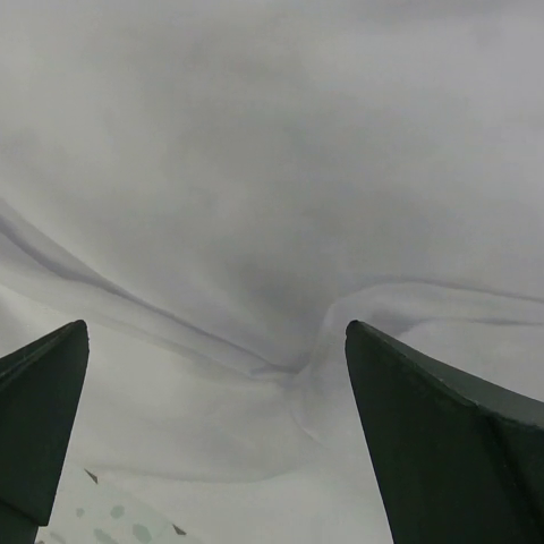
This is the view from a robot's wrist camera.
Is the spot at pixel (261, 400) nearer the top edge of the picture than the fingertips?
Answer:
No.
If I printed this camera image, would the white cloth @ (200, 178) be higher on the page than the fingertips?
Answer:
Yes.
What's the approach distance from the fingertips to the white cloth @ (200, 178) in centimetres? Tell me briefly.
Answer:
About 7.3 cm.
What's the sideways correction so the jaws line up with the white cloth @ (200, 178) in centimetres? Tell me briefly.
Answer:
From here, 0.7 cm to the left.
